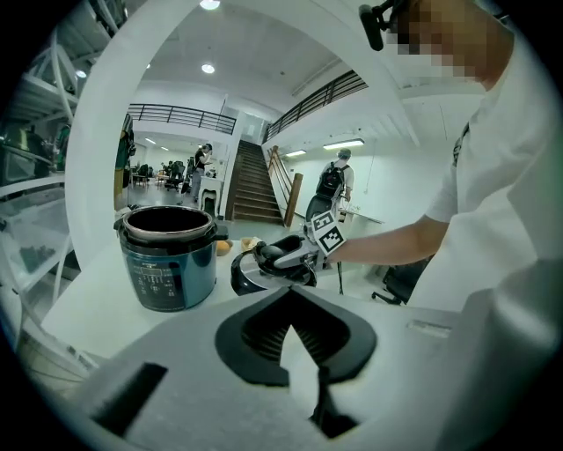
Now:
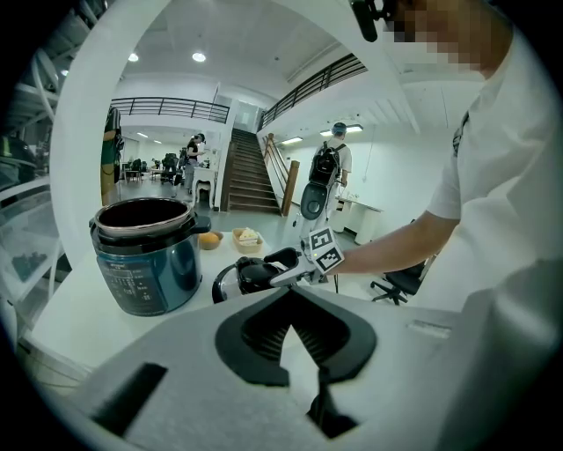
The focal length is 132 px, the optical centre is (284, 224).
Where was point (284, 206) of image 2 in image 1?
[287, 217]
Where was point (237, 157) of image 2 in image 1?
[243, 168]
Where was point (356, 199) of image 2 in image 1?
[358, 211]
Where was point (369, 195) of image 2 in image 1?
[369, 206]
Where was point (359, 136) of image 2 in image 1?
[360, 149]
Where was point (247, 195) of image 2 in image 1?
[252, 205]
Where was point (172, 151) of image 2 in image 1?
[179, 158]
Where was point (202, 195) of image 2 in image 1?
[207, 204]
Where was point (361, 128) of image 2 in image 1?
[362, 142]
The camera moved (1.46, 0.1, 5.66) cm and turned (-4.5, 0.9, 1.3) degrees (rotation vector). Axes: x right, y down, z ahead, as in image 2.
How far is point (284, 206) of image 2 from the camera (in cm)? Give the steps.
In image 1: (287, 217)
Lens distortion: small
Corrected for the turn = (287, 217) rotated by (4.5, -0.9, -1.3) degrees = (285, 206)
Disparity in x = 285 − 284 = 1 px, too small to triangulate
Depth ≈ 312.4 cm
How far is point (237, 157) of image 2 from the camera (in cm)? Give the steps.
In image 1: (243, 168)
Lens distortion: too large to triangulate
Depth ≈ 366.2 cm
